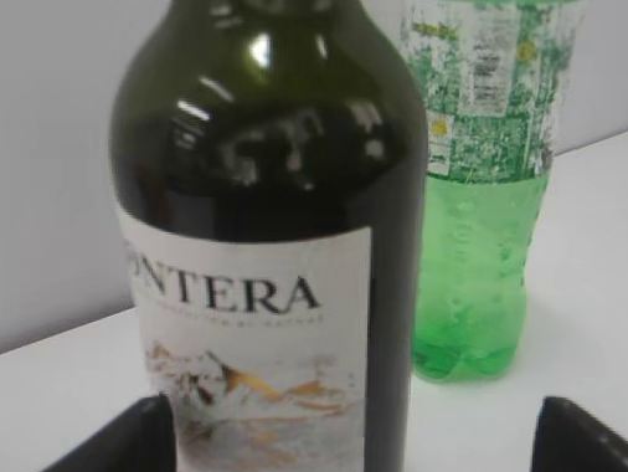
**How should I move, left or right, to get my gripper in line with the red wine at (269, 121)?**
Left.

